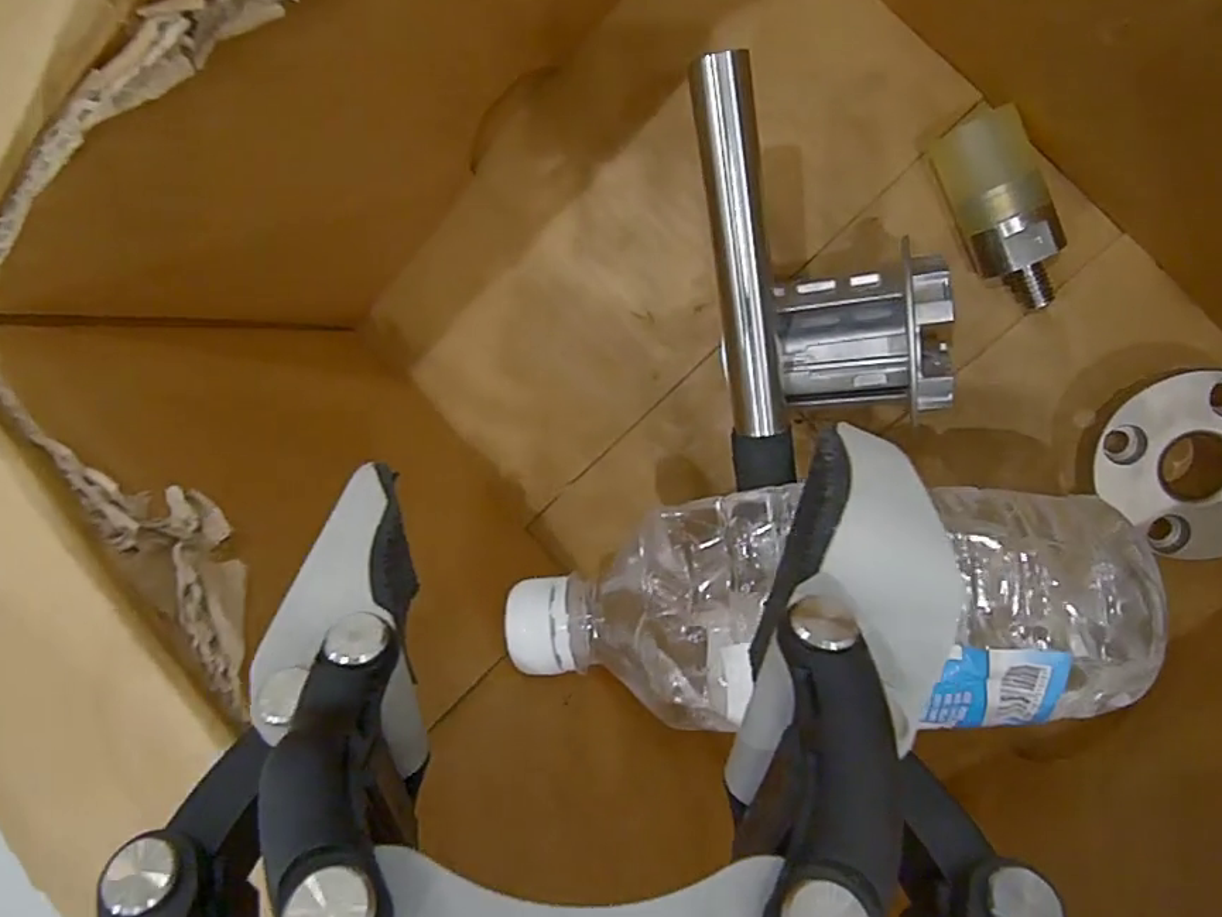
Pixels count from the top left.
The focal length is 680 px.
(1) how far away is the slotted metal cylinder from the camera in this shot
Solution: Roughly 0.198 m.
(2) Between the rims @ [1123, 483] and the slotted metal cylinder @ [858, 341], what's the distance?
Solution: Roughly 0.093 m.
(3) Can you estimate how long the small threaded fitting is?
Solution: Roughly 0.064 m.
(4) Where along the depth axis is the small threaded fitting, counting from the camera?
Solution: Roughly 0.198 m.
